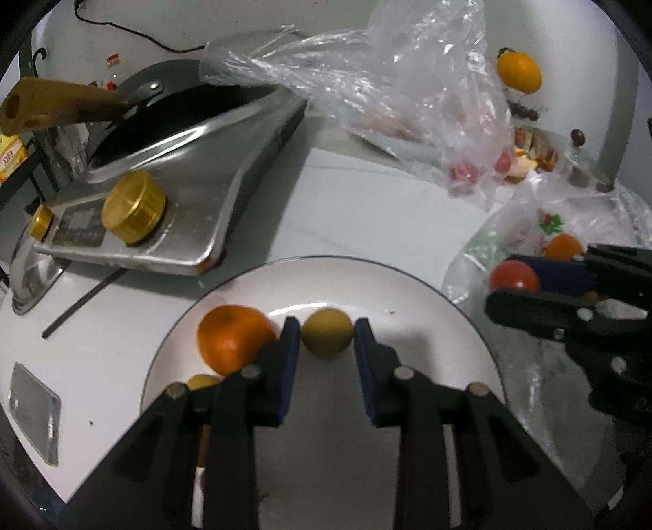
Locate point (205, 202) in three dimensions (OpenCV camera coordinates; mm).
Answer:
(-61, -31, 117)

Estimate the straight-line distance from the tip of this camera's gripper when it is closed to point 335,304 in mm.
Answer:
16

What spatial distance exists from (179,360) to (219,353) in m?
0.035

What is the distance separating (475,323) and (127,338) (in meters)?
0.245

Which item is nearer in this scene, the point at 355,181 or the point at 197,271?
the point at 197,271

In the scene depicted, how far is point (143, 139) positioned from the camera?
17.8 cm

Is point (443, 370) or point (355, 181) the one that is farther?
point (355, 181)

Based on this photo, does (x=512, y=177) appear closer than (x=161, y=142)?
No

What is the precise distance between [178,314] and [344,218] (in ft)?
0.516

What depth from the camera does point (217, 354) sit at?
0.098 meters

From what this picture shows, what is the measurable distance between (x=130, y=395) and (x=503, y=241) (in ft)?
0.948

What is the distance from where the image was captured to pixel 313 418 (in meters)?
0.107

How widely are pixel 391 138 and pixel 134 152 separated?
0.262 metres

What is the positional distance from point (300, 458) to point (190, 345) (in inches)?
3.22

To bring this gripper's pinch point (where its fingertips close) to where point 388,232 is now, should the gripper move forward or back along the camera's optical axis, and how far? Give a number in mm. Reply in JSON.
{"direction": "forward", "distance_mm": 70}

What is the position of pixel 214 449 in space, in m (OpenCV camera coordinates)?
(-0.027, 0.046, 0.044)

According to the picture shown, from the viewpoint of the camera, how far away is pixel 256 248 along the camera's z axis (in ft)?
0.641

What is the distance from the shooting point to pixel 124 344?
14.0 cm

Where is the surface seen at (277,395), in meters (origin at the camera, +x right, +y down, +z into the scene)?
(-0.015, 0.041, 0.070)

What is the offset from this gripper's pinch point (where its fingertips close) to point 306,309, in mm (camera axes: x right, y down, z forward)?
(-10, -8, 10)

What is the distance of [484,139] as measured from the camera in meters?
0.200

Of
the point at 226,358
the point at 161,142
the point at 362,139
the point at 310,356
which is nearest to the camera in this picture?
the point at 226,358

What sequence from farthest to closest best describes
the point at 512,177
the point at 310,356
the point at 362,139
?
1. the point at 362,139
2. the point at 512,177
3. the point at 310,356

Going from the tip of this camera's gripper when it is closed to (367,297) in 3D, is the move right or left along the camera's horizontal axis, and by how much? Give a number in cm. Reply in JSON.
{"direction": "right", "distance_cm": 2.4}

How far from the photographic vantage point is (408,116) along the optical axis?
8.82 inches

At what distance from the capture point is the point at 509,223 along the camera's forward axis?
0.505 feet

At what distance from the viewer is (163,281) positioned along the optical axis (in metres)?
0.180
